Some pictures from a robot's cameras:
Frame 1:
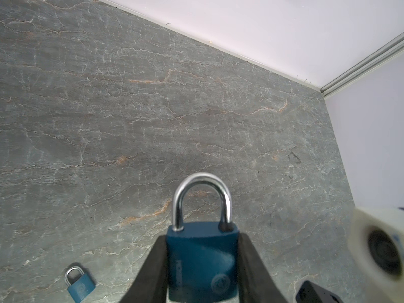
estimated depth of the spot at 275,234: 39.3 cm
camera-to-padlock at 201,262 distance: 8.2 cm
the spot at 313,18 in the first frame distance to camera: 48.3 cm
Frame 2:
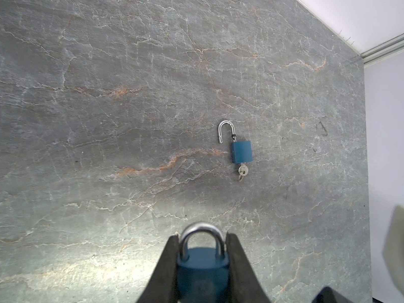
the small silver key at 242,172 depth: 30.2 cm
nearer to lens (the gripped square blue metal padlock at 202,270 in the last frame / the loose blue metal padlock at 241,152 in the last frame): the gripped square blue metal padlock
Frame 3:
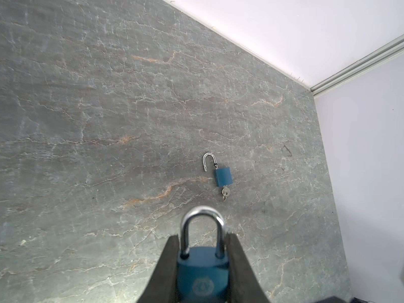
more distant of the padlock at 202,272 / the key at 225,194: the key
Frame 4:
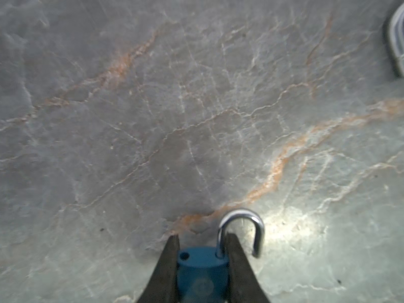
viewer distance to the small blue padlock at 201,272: 6.8 cm
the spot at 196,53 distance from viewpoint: 10.2 cm
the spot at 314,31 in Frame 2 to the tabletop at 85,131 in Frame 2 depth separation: 25.2 cm
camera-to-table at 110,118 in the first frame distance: 32.6 cm
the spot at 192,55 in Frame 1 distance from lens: 46.6 cm
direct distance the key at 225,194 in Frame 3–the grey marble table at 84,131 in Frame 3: 28.2 cm
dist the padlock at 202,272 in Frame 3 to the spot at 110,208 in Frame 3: 24.0 cm
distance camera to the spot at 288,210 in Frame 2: 35.0 cm
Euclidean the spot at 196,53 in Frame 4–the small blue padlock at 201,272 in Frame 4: 10.5 cm
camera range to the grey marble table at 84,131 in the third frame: 26.7 cm
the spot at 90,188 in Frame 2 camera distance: 20.3 cm
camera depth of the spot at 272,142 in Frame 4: 10.5 cm
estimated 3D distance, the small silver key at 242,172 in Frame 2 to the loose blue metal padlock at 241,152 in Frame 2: 3.4 cm
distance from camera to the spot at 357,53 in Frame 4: 10.0 cm
